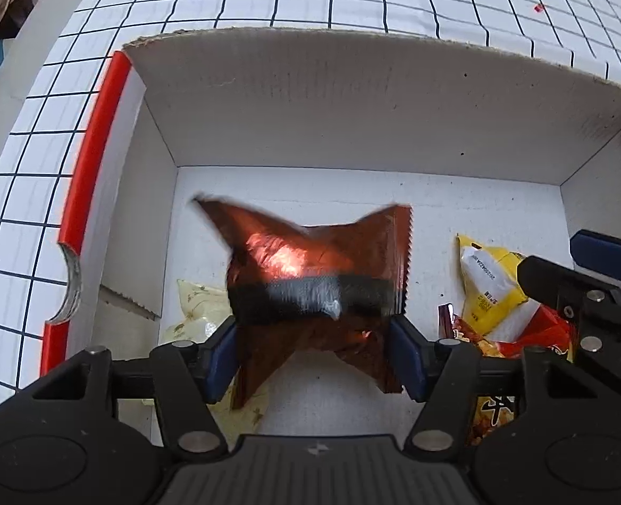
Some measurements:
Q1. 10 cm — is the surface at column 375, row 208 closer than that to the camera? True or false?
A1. false

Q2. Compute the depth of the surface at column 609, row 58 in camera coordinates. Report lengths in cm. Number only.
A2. 30.2

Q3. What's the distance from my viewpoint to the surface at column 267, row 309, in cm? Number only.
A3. 12.4

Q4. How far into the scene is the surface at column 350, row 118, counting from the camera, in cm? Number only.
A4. 19.8

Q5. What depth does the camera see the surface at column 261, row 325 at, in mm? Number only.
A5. 126

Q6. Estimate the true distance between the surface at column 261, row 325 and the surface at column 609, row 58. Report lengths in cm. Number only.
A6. 44.6

